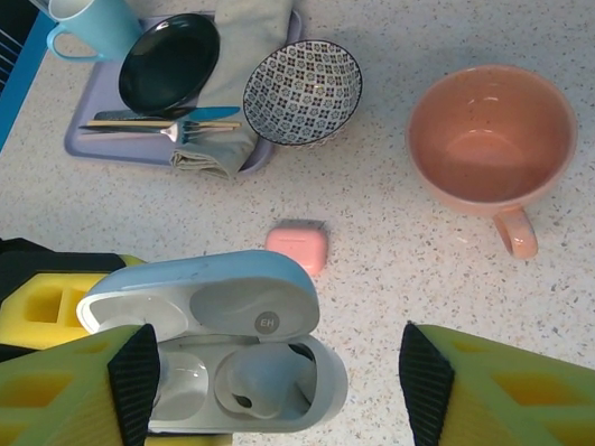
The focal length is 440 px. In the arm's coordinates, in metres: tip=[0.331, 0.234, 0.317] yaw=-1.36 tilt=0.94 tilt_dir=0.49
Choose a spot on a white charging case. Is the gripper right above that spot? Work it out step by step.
White charging case: at (210, 307)
Where the gripper would land: (299, 351)
Offset right in the image ≈ -0.018 m
Offset up in the image ≈ 0.009 m
Image right, in the arm's axes = (cos(yaw), sin(yaw)) = (cos(-1.36), sin(-1.36)) = (0.209, -0.978)
Image up, in the arm's axes = (-sin(yaw), cos(yaw)) = (0.978, 0.209)
Move = offset right * image right + offset up * image up = -0.018 * (0.209, -0.978) + 0.009 * (0.978, 0.209) = (0.005, 0.019) m
Target = tip + move = (0.331, 0.234) + (0.005, 0.019) = (0.336, 0.253) m
Length of the move = sqrt(0.005^2 + 0.019^2) = 0.01965 m
Lined up (within 0.02 m)? 0.01965 < 0.02, so yes
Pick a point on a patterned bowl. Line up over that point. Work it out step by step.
Patterned bowl: at (303, 94)
Where the gripper would land: (299, 351)
Offset right in the image ≈ -0.072 m
Offset up in the image ≈ 0.277 m
Image right, in the arm's axes = (cos(yaw), sin(yaw)) = (cos(-1.36), sin(-1.36)) = (0.209, -0.978)
Image up, in the arm's axes = (-sin(yaw), cos(yaw)) = (0.978, 0.209)
Move = offset right * image right + offset up * image up = -0.072 * (0.209, -0.978) + 0.277 * (0.978, 0.209) = (0.256, 0.128) m
Target = tip + move = (0.331, 0.234) + (0.256, 0.128) = (0.587, 0.362) m
Length of the move = sqrt(0.256^2 + 0.128^2) = 0.286 m
Lined up already (within 0.02 m)? 0.286 >= 0.02, so no
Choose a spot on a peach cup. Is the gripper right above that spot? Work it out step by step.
Peach cup: at (491, 133)
Where the gripper would land: (299, 351)
Offset right in the image ≈ 0.098 m
Offset up in the image ≈ 0.196 m
Image right, in the arm's axes = (cos(yaw), sin(yaw)) = (cos(-1.36), sin(-1.36)) = (0.209, -0.978)
Image up, in the arm's axes = (-sin(yaw), cos(yaw)) = (0.978, 0.209)
Move = offset right * image right + offset up * image up = 0.098 * (0.209, -0.978) + 0.196 * (0.978, 0.209) = (0.212, -0.055) m
Target = tip + move = (0.331, 0.234) + (0.212, -0.055) = (0.543, 0.179) m
Length of the move = sqrt(0.212^2 + (-0.055)^2) = 0.219 m
Lined up (within 0.02 m)? 0.219 >= 0.02, so no
